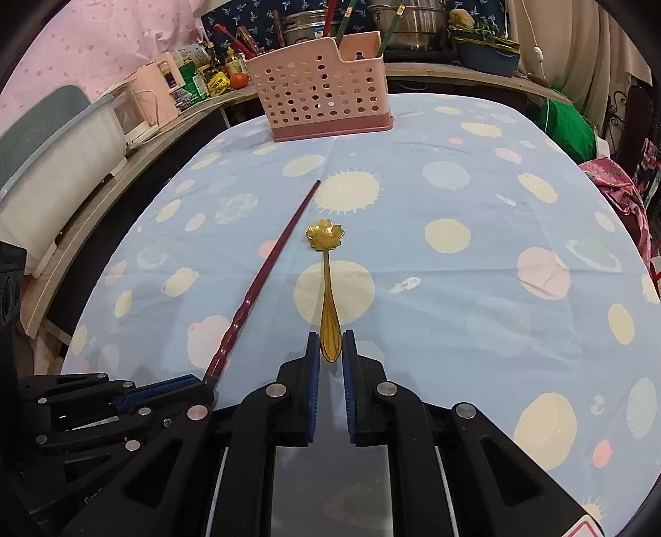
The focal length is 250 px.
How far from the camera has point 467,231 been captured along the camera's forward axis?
0.171 m

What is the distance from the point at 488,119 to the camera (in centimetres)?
29.5

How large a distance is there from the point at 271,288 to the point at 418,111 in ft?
1.210

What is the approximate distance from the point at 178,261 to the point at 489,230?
0.284m

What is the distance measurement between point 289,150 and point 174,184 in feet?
0.715

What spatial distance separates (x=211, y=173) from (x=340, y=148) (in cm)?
20.2

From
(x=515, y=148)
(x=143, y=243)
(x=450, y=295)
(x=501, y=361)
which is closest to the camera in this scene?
(x=501, y=361)

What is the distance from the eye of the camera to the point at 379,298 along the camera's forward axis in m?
0.157

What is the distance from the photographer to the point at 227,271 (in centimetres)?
20.1

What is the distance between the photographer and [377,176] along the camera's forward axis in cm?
23.4

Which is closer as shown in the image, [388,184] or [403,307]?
[403,307]

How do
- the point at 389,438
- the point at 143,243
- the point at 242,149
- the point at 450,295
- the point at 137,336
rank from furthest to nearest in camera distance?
the point at 242,149
the point at 143,243
the point at 137,336
the point at 450,295
the point at 389,438

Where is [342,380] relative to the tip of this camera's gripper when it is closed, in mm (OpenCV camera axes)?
(4, 19, 2)

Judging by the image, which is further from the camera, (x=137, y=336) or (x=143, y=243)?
(x=143, y=243)

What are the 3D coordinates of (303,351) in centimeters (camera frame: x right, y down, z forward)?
(-1.7, 4.3, 14.6)

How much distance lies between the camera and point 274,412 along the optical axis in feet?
0.231

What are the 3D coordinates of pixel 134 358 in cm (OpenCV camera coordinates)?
(-17.3, 7.1, 16.6)

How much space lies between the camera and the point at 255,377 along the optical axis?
0.142 metres

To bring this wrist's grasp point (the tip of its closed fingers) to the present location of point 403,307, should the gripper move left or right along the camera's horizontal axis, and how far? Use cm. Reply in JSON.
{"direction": "right", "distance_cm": 4.1}

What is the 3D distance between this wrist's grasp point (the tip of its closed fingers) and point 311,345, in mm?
22

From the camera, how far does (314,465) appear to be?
0.105 m

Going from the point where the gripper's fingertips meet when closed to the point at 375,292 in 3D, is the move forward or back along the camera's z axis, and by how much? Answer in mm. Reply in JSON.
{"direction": "forward", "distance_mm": 31}

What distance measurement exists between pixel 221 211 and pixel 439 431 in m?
0.280

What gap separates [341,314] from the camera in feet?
0.511

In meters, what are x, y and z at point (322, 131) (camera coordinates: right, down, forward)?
(-0.015, -0.210, 0.324)

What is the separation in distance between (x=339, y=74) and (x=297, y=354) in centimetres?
32.1

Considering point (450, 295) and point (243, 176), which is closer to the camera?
point (450, 295)
